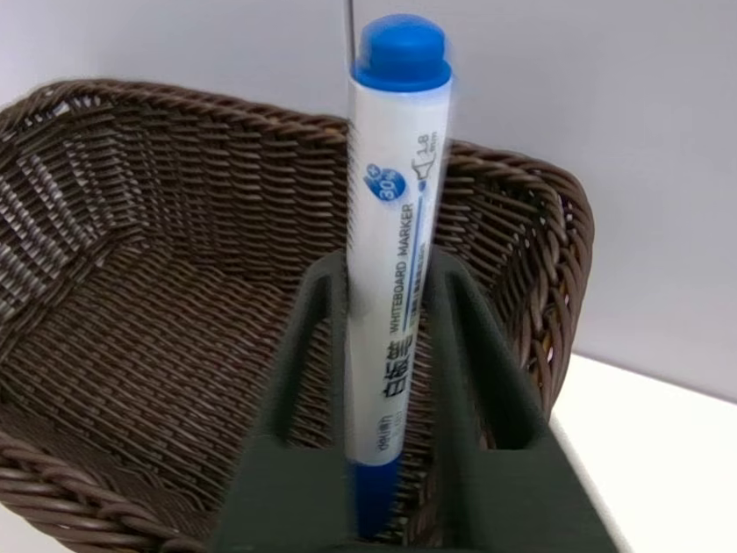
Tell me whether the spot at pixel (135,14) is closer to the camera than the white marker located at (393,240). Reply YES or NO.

NO

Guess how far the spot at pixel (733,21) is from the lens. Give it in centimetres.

The depth is 18.3 centimetres.

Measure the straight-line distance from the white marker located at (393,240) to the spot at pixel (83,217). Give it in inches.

Just about 11.4 inches.

